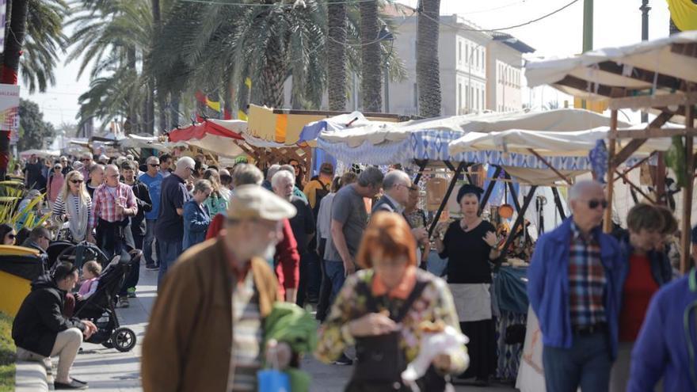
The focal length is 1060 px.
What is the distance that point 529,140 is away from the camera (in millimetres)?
7934

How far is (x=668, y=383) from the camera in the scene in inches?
172

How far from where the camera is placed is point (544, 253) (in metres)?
5.93

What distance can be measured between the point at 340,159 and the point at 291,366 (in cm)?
816

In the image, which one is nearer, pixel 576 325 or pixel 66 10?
pixel 576 325

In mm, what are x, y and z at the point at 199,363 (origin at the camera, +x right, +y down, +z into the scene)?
(-603, 682, 4324)

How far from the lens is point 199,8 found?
94.4 ft

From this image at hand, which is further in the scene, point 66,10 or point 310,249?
point 66,10

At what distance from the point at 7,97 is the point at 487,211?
7.34m

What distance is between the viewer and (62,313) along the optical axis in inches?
358

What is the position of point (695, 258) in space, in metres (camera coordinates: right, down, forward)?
(2.61, 0.47, 8.01)

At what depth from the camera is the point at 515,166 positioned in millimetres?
9914

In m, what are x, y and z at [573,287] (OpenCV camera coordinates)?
(1.22, 0.50, 5.80)

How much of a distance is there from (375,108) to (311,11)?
5848 millimetres

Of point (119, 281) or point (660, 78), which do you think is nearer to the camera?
point (660, 78)

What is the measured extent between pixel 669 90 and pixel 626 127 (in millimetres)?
2826

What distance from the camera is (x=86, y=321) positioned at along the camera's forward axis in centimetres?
970

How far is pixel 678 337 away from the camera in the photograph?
4.23m

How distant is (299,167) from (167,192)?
13.4 ft

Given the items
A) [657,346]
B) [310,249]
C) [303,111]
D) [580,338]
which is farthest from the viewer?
[303,111]

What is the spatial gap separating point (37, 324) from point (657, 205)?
17.1ft

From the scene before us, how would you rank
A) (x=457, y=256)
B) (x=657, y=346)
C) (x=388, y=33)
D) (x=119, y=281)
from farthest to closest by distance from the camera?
(x=388, y=33) → (x=119, y=281) → (x=457, y=256) → (x=657, y=346)

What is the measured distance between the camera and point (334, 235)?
31.2ft
